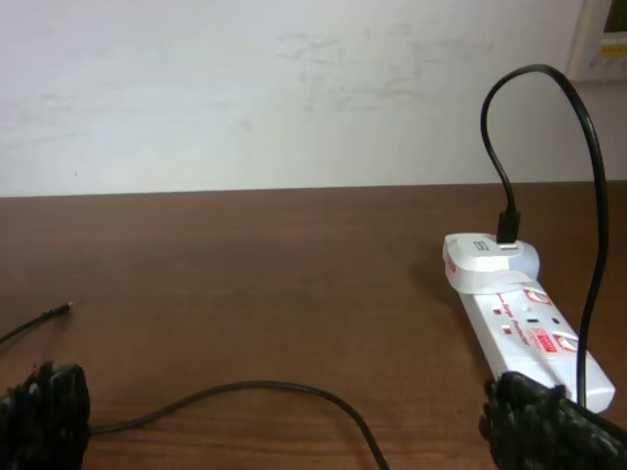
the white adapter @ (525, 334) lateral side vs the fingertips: right
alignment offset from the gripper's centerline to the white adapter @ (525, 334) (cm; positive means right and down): 17, 12
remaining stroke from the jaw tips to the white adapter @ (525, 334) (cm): 18
